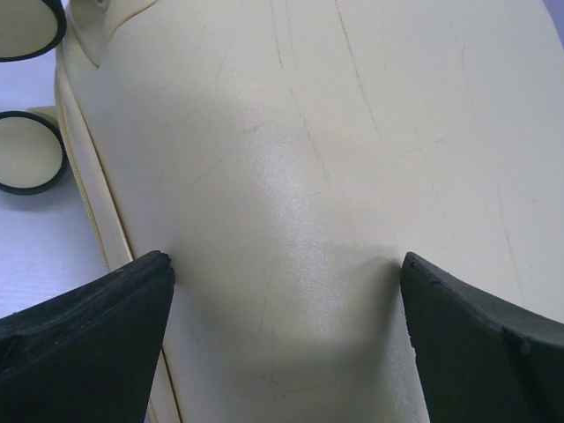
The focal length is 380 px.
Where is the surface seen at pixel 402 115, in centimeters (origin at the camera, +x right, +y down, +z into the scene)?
(5.4, -4.2, 16.7)

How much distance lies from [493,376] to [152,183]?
0.390ft

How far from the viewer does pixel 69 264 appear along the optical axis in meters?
0.292

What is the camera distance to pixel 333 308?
0.130 m

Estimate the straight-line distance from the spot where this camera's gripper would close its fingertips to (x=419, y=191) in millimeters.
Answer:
66

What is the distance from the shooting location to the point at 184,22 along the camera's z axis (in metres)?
0.138

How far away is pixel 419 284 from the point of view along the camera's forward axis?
0.399 ft

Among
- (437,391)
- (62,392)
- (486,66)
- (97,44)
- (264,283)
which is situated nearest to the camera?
(62,392)

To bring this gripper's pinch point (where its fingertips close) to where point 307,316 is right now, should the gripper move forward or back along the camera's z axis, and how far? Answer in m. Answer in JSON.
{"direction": "back", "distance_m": 0.022}

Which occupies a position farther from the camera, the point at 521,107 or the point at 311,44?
the point at 521,107

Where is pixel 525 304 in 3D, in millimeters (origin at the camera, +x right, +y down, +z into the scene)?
(121, 46, 183)

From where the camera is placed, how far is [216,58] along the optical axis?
0.450ft

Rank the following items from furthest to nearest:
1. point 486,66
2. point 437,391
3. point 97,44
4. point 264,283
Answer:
point 486,66
point 97,44
point 264,283
point 437,391

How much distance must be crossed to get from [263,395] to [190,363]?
0.028 m

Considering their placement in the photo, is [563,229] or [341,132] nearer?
[341,132]

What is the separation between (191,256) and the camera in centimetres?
13.3

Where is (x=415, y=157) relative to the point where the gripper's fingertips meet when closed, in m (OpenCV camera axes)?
(0.058, -0.043, 0.016)

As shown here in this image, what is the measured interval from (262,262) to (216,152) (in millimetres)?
41

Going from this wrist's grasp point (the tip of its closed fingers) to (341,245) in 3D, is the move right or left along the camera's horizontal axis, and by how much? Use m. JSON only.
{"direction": "right", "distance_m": 0.021}

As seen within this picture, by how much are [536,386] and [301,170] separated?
9.6cm

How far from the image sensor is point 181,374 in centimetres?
13.7

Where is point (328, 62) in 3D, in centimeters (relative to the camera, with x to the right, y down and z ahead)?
(1.9, -6.1, 15.6)

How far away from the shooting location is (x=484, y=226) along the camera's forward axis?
0.587 ft

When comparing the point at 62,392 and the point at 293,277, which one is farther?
the point at 293,277

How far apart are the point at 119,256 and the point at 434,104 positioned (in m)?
0.156

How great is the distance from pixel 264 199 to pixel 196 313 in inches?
1.79

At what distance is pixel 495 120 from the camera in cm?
20.2
